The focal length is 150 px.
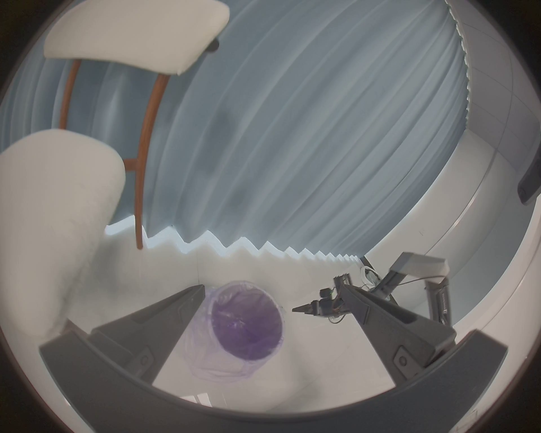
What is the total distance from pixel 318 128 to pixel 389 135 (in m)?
0.480

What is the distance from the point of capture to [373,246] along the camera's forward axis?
1.781 m

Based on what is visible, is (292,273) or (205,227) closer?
(205,227)

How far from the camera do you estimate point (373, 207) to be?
1.015m

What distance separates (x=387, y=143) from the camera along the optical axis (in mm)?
616

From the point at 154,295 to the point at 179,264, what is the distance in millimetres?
172

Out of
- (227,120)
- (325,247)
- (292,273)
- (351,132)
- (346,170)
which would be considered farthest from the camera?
(325,247)

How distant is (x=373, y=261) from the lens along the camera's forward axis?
1765 mm

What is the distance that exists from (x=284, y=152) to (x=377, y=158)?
56.6 cm

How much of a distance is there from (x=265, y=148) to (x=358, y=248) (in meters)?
1.601

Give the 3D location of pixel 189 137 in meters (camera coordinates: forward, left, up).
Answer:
(0.373, 0.247, 0.240)

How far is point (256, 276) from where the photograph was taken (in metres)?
0.783

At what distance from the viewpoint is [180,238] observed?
2.145 feet

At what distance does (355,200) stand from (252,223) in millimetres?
676

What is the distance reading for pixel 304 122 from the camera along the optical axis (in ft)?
1.514

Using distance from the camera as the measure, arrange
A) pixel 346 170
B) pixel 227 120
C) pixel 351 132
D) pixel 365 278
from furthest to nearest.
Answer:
pixel 365 278 > pixel 346 170 > pixel 351 132 > pixel 227 120

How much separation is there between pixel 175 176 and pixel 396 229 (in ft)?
7.895

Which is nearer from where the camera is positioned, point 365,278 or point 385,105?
point 385,105

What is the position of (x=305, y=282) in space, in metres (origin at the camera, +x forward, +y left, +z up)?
(0.948, -0.240, -0.450)

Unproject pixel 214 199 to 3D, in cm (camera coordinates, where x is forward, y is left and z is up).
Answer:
(55.6, 22.5, 7.2)

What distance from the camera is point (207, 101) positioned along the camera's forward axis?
32.3 centimetres

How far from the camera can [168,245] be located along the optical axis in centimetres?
58.3

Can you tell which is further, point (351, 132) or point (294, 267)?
point (294, 267)
